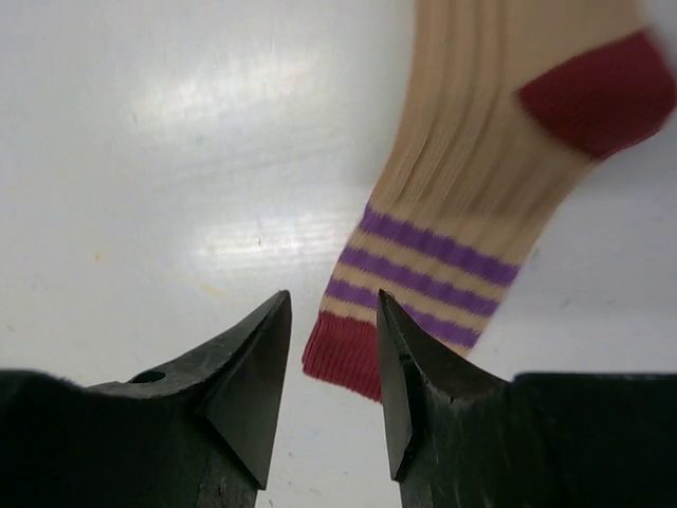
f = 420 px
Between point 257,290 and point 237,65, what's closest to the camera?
point 237,65
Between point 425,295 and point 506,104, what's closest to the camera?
point 506,104
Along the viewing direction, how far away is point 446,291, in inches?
7.7 inches
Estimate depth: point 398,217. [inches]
7.1 inches
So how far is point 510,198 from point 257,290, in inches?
5.4 inches
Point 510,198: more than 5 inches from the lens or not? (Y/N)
Y
